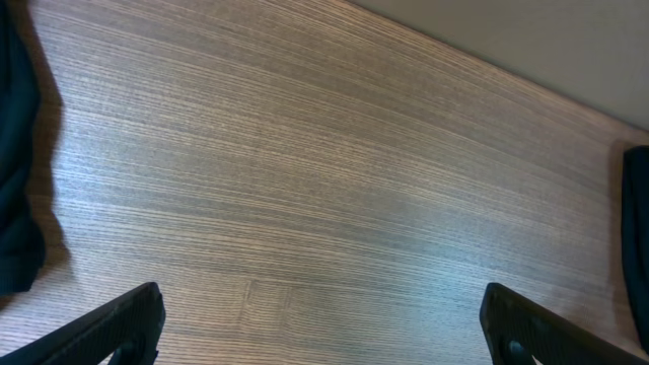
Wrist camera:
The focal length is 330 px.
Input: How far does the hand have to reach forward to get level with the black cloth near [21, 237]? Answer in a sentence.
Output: The along-axis distance from the fingertips to the black cloth near [21, 237] works out to 10.6 centimetres.
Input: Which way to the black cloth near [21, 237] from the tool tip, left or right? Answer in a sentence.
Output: Relative to my fingers, the black cloth near [21, 237] is on my left.
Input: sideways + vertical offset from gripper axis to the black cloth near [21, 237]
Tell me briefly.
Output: It's 19.9 centimetres to the left and 5.4 centimetres down.
